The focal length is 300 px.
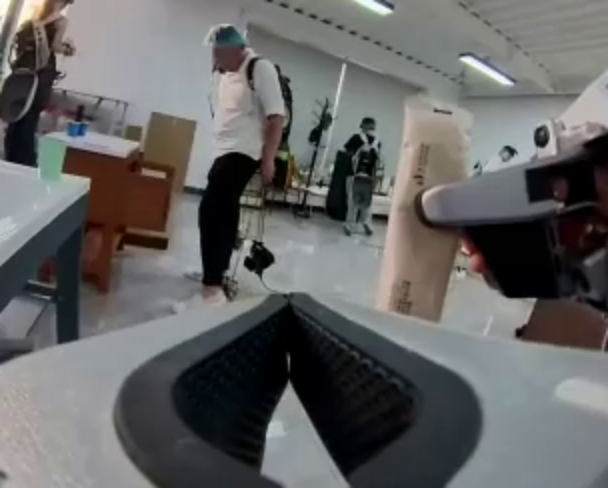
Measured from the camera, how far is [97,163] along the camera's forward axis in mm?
1238

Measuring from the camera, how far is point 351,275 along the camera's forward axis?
279.1 cm

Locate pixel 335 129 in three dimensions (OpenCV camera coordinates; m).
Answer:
(0.497, -1.758, 4.421)

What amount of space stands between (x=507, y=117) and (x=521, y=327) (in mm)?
3695

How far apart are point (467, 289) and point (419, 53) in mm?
3549

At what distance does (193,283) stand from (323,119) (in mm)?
3184

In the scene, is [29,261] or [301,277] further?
[301,277]

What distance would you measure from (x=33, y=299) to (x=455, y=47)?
4.899 metres

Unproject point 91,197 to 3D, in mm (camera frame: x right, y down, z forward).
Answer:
(-1045, -174, 1295)

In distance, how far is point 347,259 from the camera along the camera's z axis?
315.3 cm

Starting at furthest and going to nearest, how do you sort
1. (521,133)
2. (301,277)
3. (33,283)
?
1. (521,133)
2. (301,277)
3. (33,283)

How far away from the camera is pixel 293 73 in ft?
12.667

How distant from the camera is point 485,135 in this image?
14.488 ft

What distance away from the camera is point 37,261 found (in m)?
0.430

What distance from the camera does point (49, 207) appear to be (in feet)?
1.457

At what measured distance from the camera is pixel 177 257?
2.196m

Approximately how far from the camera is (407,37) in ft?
11.316

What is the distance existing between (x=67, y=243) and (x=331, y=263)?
2428mm

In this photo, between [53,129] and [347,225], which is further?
[347,225]

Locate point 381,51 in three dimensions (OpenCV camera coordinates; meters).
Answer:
(1.302, -3.024, 4.088)

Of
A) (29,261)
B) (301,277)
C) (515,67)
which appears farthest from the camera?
(515,67)

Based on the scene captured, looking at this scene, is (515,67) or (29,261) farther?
(515,67)

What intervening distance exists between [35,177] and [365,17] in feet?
13.399
